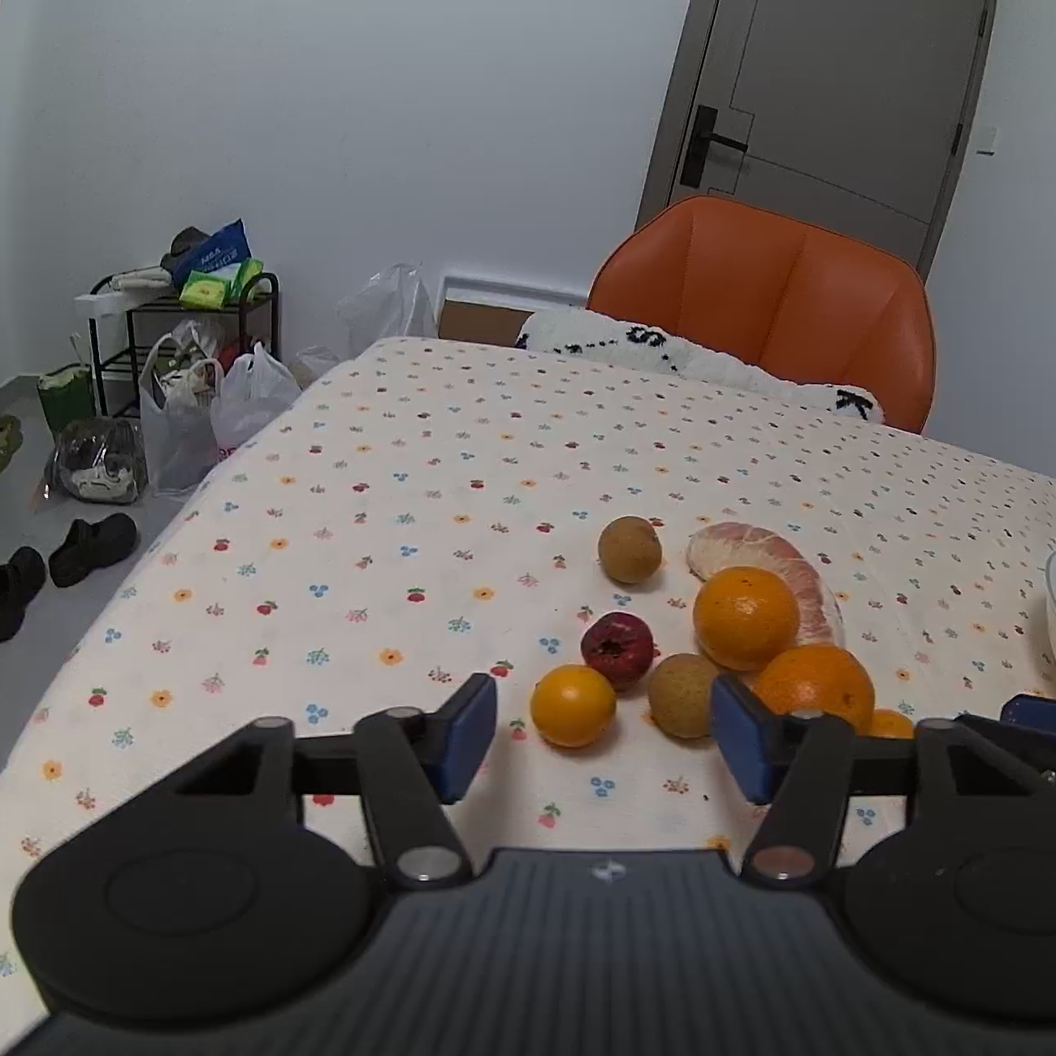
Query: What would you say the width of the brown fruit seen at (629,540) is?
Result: 2.5 cm wide.
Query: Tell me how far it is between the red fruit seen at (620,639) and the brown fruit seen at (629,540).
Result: My estimate is 5.7 cm.
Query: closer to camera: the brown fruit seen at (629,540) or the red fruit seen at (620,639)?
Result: The red fruit is in front.
